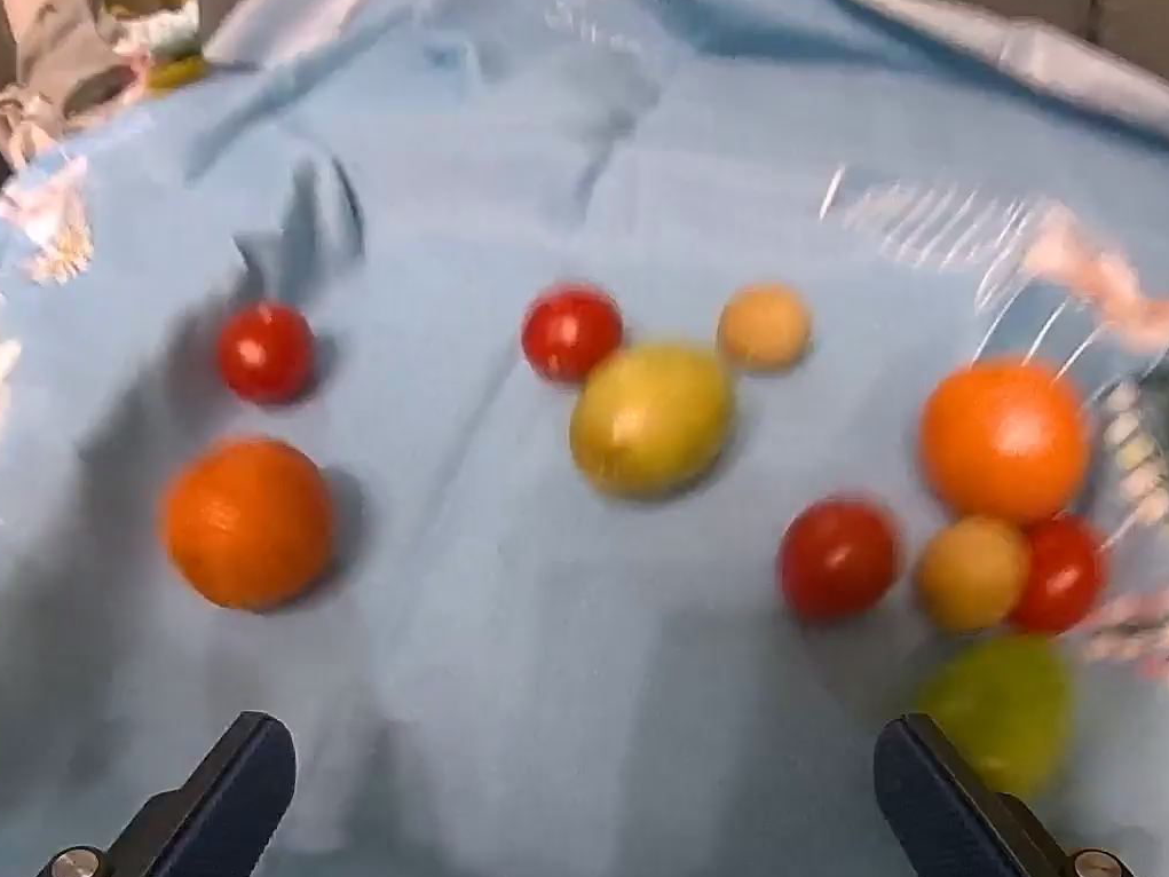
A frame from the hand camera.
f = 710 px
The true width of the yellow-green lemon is 4 centimeters.
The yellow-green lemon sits 16 centimeters from the camera.
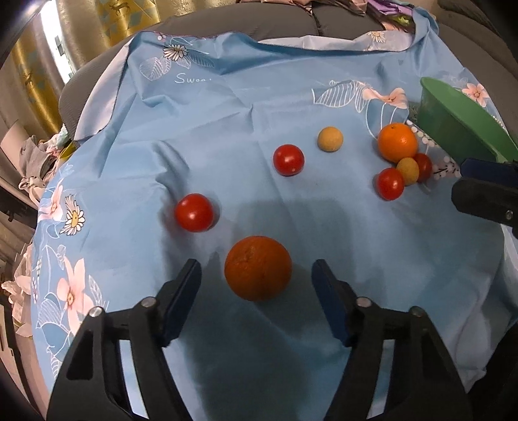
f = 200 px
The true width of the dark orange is 4 centimeters.
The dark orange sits 10 centimeters from the camera.
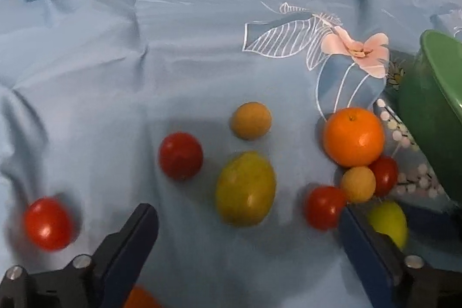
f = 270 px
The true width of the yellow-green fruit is 3 centimeters.
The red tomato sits 11 centimeters from the camera.
